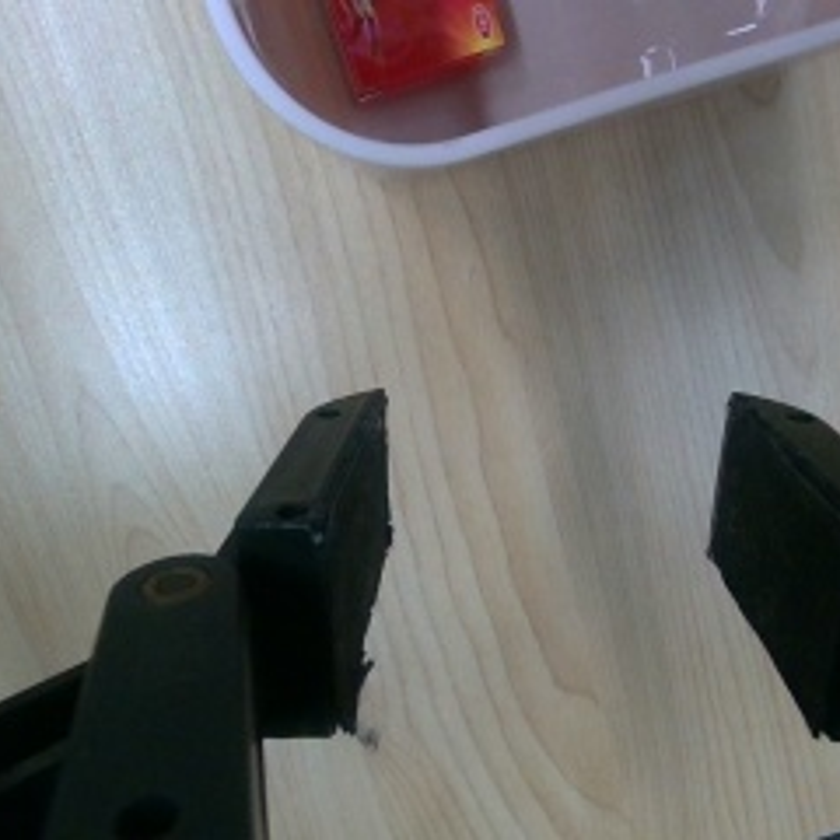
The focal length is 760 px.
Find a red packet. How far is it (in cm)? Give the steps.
Pixel: (404, 40)
Edges: (341, 50), (495, 50)
Size in the image = 495 − 341 = 154 px
True size ≈ 3.9 cm
Depth = focal length × true size ÷ size in the image = 760 × 3.9 ÷ 154 = 19.2 cm
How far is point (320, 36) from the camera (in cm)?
19.8
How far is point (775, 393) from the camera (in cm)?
25.2
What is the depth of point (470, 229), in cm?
22.8
